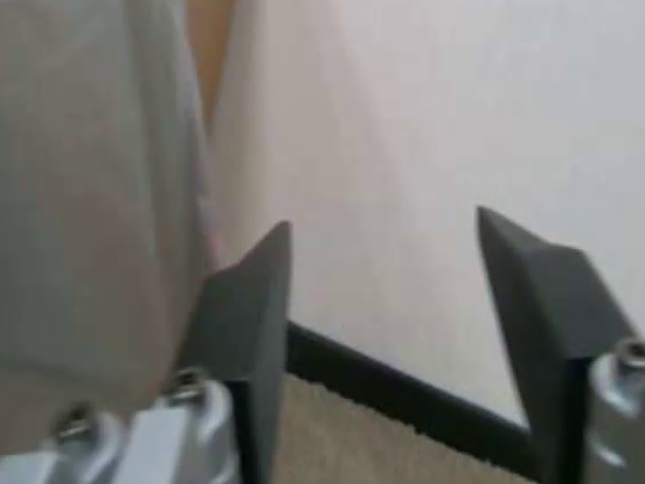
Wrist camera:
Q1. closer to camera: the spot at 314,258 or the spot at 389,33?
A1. the spot at 389,33

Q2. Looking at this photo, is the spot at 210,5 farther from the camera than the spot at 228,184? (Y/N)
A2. N

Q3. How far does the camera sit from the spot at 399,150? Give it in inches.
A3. about 25.2 inches

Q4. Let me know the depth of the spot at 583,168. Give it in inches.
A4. about 24.1 inches

